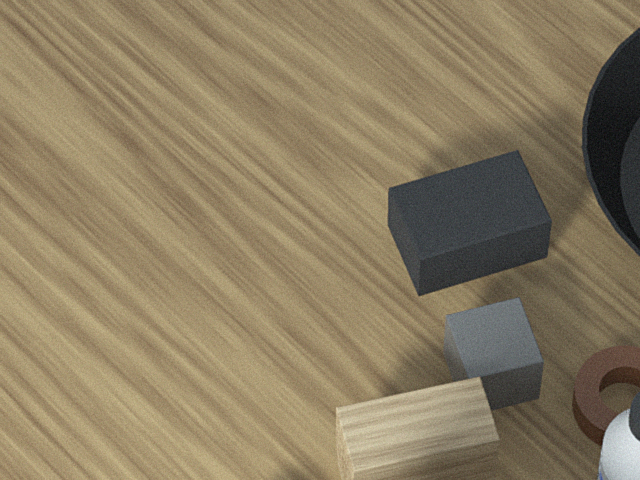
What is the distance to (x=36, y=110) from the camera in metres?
1.593

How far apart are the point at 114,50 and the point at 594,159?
12.60 inches

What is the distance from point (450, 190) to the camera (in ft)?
4.936

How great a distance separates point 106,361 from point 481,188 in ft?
0.804

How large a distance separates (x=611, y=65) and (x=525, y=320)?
19.3 centimetres

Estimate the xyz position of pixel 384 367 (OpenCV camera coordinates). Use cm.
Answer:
(3.8, 7.5, 148.9)

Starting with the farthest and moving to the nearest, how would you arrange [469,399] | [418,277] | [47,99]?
[47,99] → [418,277] → [469,399]

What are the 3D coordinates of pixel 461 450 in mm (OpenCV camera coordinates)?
(78, 116, 1391)

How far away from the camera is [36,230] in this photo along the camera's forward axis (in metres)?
1.544

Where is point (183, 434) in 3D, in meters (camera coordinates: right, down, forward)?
(-0.079, 0.113, 1.466)

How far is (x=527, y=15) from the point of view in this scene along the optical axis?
163.0cm

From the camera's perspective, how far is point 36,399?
1480 millimetres

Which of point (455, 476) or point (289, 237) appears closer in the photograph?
point (455, 476)

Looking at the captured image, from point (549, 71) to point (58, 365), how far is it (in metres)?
0.369

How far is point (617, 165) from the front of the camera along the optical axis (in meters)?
1.556

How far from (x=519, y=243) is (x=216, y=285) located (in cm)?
18.4

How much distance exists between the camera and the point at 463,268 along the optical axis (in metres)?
1.504

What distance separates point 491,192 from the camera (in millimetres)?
1503

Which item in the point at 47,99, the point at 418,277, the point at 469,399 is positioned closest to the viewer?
the point at 469,399

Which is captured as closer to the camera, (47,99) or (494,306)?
(494,306)

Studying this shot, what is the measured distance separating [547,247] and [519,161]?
5.4cm

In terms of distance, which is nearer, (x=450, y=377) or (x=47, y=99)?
(x=450, y=377)

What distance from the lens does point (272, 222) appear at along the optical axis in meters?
1.545
